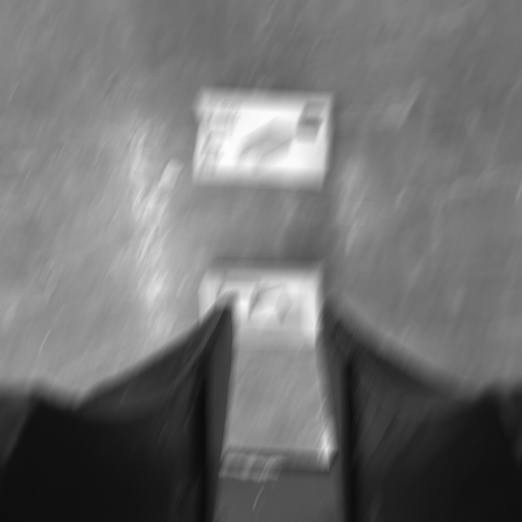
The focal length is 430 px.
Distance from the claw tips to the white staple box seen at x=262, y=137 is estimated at 3 inches.
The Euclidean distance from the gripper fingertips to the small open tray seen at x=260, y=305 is 2 inches.
